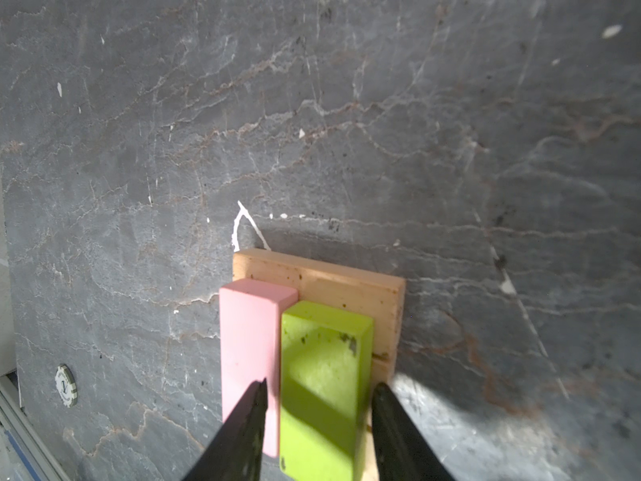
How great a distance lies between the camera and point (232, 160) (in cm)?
13.5

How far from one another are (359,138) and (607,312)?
0.092 metres

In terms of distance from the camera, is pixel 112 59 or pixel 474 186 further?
pixel 112 59

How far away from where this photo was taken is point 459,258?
0.304ft

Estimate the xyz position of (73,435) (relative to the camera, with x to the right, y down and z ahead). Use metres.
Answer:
(-0.259, 0.192, 0.280)

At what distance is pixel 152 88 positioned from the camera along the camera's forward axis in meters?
0.158

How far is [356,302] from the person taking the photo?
97 mm

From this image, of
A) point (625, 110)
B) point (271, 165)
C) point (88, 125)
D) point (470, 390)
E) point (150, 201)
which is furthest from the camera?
point (88, 125)

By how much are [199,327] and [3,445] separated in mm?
543

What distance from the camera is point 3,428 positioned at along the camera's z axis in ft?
1.334

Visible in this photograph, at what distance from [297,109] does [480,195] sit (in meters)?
0.078

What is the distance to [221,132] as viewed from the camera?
0.136 metres

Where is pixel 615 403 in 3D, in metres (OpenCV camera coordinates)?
(0.086, 0.044, 0.078)

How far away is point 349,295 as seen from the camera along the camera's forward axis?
9.8 centimetres

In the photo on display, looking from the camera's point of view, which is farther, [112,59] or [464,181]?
[112,59]

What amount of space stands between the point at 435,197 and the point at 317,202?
47 mm

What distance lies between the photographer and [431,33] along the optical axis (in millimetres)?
89

